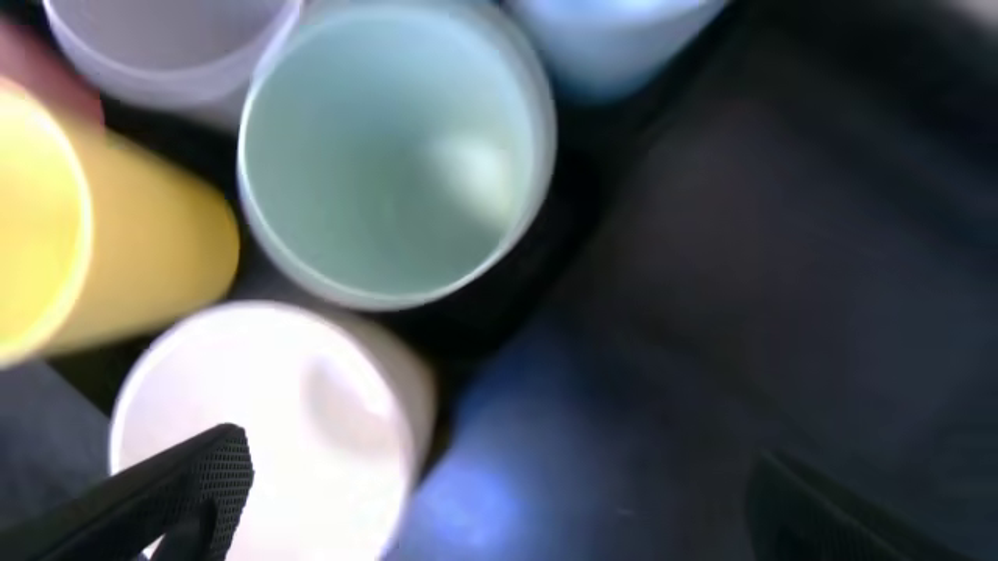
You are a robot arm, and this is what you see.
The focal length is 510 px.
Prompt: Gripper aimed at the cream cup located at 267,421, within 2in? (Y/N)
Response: N

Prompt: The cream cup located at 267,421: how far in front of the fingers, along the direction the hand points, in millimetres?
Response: 58

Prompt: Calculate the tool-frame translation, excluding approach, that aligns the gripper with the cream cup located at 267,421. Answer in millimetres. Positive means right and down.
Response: -79, 45

